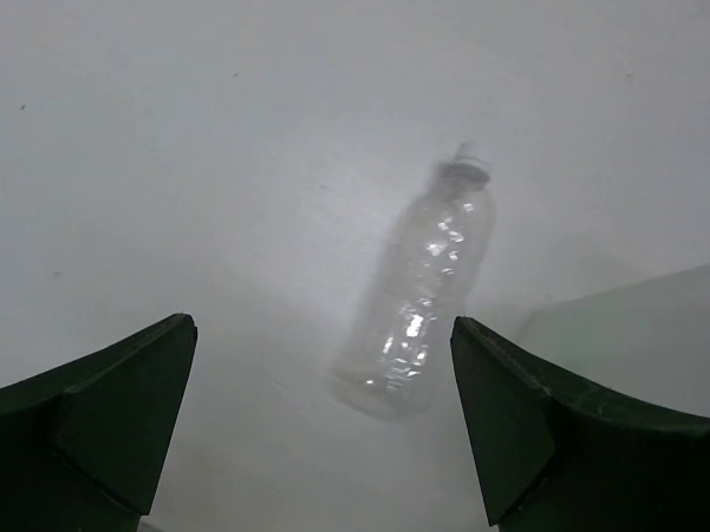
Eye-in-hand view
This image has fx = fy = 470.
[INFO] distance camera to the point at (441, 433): 376 millimetres.
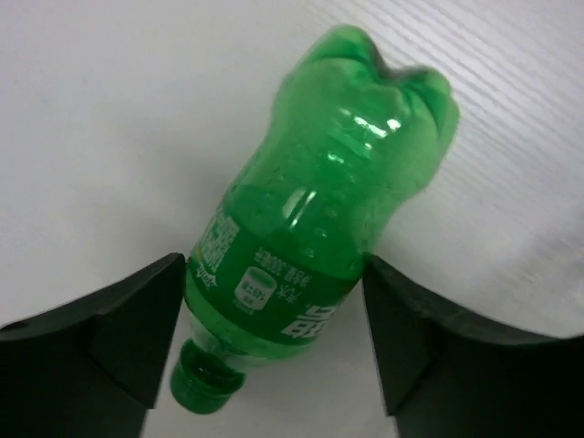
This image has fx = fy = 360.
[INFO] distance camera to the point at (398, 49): 145 millimetres.
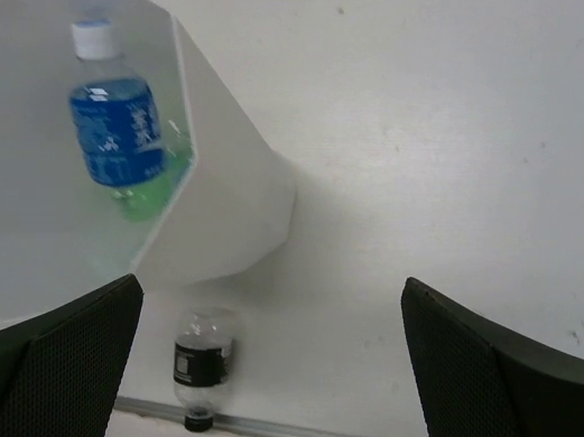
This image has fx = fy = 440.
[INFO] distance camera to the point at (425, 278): 459 millimetres.
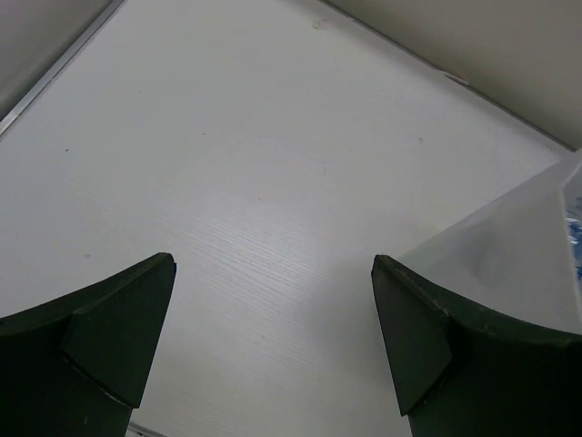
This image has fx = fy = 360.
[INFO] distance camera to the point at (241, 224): 465 millimetres.
